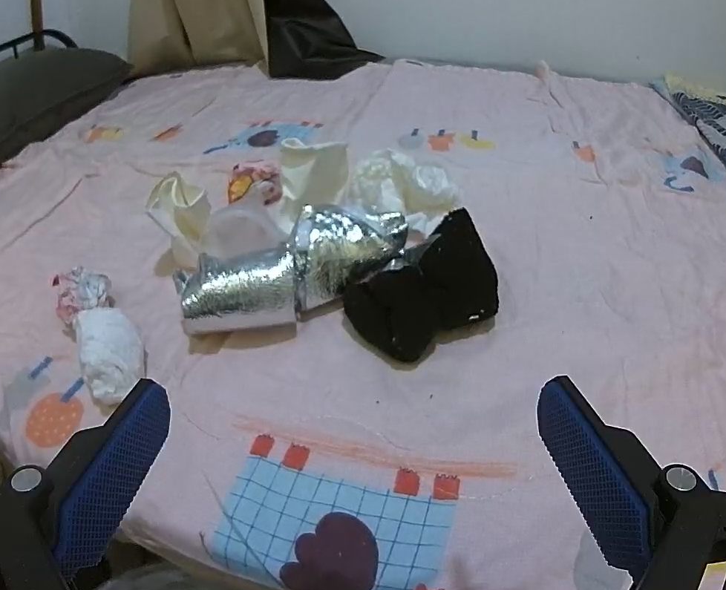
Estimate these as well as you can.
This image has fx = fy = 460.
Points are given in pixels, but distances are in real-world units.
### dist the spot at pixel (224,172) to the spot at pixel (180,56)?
about 699 mm

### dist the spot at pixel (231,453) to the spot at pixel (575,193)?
about 399 mm

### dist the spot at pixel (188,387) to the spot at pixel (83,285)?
about 124 mm

